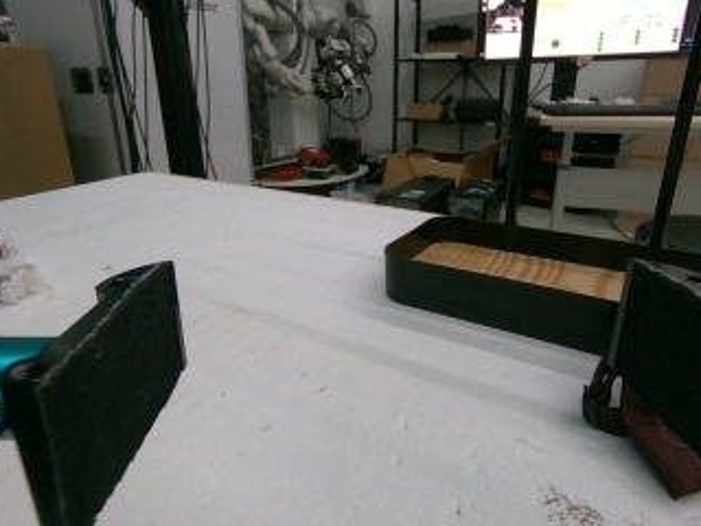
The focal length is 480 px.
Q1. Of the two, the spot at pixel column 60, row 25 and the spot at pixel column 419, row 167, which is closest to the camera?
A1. the spot at pixel column 60, row 25

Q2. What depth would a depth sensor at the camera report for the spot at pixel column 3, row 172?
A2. 1.7 metres

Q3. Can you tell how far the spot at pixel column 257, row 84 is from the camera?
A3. 2.9 metres

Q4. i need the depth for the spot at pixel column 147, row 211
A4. 0.5 metres

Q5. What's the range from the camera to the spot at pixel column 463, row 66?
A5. 3.1 metres

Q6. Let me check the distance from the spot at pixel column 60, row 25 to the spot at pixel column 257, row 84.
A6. 1.1 metres

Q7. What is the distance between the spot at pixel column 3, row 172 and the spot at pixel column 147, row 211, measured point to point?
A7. 1.6 metres

